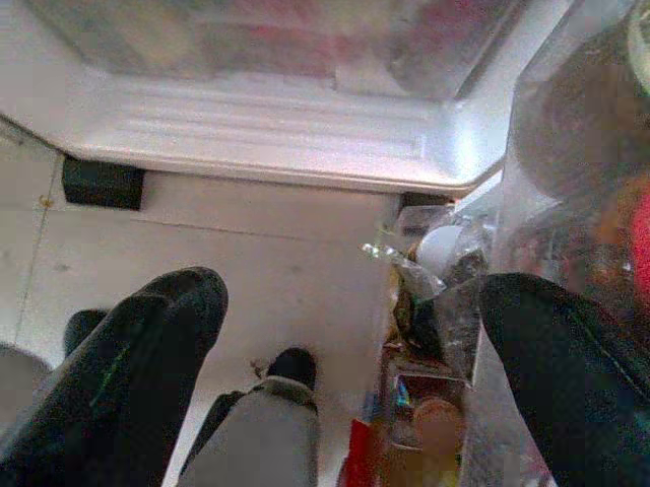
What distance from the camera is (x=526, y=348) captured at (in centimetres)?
8.5

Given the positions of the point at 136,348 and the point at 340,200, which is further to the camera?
the point at 340,200

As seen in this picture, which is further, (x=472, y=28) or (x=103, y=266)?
(x=103, y=266)

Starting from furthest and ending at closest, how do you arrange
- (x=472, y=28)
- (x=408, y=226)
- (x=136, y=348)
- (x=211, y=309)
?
(x=408, y=226) > (x=472, y=28) > (x=211, y=309) > (x=136, y=348)

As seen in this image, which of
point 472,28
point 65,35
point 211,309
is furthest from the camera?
point 65,35

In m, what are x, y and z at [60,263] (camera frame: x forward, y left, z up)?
(0.652, 0.423, -0.040)

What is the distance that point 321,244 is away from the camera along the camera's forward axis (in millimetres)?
657

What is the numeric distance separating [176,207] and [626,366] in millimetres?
670

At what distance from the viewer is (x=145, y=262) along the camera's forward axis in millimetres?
655

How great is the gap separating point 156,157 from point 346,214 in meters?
0.293

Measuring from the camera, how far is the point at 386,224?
0.656 metres

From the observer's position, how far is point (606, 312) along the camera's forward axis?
75 mm

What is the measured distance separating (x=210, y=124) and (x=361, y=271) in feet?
1.024

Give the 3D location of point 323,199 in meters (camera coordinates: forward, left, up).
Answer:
(0.661, 0.004, 0.063)

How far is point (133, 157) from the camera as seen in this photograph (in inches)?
22.97

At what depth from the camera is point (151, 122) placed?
22.63 inches

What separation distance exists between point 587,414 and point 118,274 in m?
0.693

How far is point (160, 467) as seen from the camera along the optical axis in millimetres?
73

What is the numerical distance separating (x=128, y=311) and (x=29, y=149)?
0.751 meters

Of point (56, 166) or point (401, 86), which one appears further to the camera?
point (56, 166)

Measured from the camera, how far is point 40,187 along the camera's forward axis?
2.162ft

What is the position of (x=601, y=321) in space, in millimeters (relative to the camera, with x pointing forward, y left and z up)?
(71, -47, -14)

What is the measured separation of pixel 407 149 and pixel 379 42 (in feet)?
0.512
